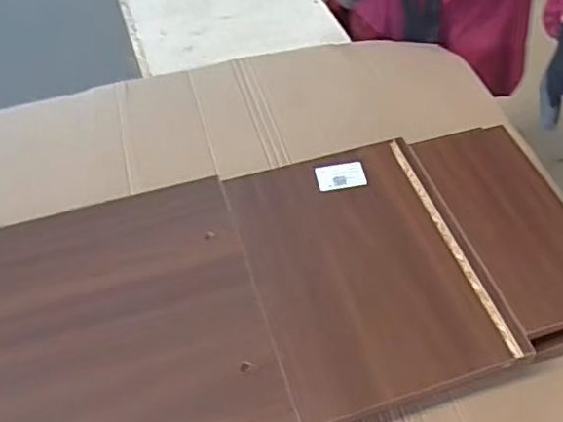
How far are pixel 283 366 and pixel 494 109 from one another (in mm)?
563

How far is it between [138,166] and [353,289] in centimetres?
38.3

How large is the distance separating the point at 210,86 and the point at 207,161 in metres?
0.188

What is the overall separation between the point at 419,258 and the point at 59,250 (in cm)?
41.6

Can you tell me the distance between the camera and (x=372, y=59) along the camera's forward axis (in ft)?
3.442

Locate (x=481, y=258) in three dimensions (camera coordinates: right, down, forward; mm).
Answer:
(230, 56, 650)

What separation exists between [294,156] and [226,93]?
182 mm

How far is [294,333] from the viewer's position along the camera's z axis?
60.0 cm

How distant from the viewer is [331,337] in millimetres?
598

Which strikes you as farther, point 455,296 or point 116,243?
point 116,243

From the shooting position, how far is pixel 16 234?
70.8 cm

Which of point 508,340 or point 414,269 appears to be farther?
point 414,269

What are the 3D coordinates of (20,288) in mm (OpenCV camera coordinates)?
(-284, 90, 674)

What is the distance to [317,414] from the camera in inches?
21.46

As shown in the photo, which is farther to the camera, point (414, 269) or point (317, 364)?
point (414, 269)

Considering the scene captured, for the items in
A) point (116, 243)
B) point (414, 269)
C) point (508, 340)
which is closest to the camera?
point (508, 340)

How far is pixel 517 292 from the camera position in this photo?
61.8 centimetres

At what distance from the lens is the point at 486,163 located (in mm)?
744

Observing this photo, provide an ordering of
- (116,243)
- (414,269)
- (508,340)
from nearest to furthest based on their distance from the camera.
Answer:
(508,340)
(414,269)
(116,243)

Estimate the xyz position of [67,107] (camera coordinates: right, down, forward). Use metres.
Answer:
(-0.342, -0.162, 1.012)

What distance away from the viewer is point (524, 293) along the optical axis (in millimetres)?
618

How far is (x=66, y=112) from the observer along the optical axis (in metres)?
1.005

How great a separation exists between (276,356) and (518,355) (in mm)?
246
